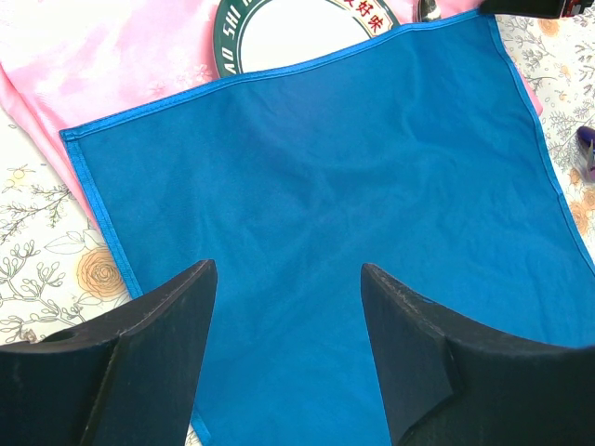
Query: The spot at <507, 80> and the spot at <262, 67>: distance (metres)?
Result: Around 0.295 metres.
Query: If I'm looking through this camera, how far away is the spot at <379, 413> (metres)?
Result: Around 0.331 metres.
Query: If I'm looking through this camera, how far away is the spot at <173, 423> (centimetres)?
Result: Around 9.9 centimetres.
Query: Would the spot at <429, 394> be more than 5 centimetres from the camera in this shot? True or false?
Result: True.
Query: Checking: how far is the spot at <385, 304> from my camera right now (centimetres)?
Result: Around 11.1 centimetres.
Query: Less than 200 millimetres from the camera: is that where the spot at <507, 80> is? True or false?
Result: False.
